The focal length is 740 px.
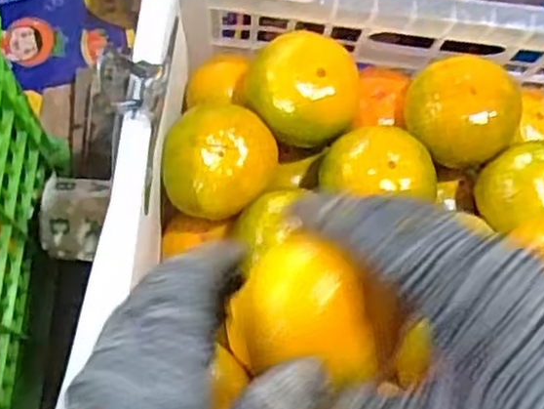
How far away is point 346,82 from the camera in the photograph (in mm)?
465

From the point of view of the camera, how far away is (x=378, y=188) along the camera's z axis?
43.9 centimetres

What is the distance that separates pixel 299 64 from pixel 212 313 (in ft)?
0.72

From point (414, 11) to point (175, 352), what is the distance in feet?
0.90

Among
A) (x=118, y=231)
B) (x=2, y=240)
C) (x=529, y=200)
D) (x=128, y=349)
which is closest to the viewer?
(x=128, y=349)

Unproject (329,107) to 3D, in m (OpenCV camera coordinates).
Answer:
(0.035, -0.059, 0.456)

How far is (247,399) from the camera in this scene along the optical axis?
0.868 feet

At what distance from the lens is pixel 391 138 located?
1.476 feet

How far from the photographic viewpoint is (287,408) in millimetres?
264

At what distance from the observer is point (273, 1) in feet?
1.43

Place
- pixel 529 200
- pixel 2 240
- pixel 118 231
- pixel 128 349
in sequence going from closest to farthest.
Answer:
pixel 128 349
pixel 118 231
pixel 529 200
pixel 2 240

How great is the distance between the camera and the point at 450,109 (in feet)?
1.50

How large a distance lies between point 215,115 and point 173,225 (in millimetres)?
83

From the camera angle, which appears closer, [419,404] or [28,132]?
[419,404]

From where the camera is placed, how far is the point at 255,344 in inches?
11.63

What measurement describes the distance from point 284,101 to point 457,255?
8.43 inches

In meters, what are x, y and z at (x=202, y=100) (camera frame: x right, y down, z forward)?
(-0.047, -0.070, 0.495)

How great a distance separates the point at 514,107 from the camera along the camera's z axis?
0.46 m

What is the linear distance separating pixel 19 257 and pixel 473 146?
0.34 m

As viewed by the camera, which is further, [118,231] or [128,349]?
[118,231]

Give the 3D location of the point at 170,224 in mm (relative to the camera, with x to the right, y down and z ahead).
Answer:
(-68, 13, 485)

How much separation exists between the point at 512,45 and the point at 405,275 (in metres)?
0.26

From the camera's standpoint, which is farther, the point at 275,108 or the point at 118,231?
the point at 275,108
